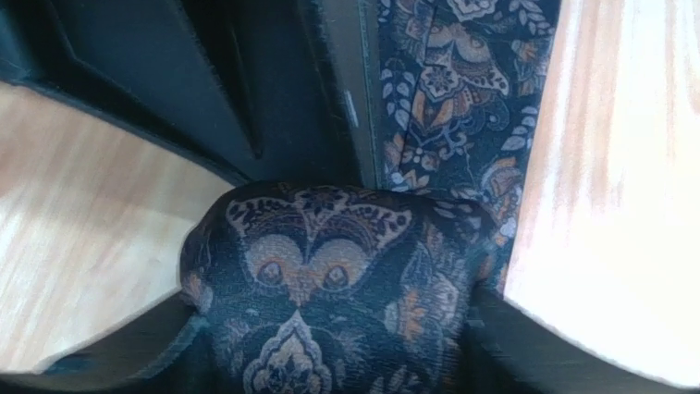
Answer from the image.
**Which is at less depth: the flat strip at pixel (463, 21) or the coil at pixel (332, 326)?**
the coil

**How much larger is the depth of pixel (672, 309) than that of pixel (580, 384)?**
9.2 centimeters

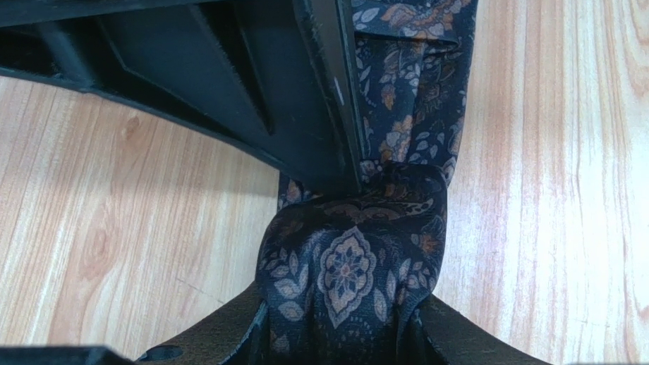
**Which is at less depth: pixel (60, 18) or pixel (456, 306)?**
pixel (60, 18)

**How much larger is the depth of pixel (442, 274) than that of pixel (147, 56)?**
4.1 centimeters

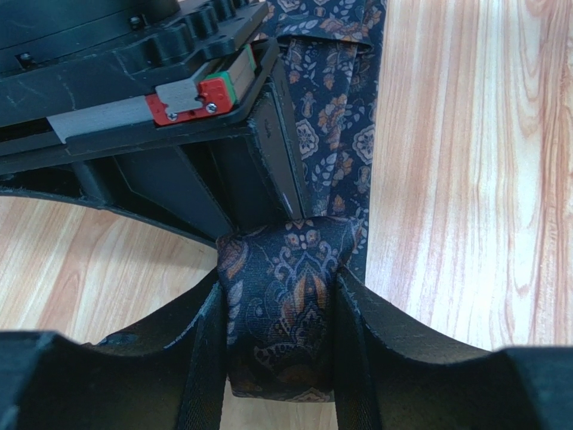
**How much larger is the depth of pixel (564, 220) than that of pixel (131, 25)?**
7.8 centimeters

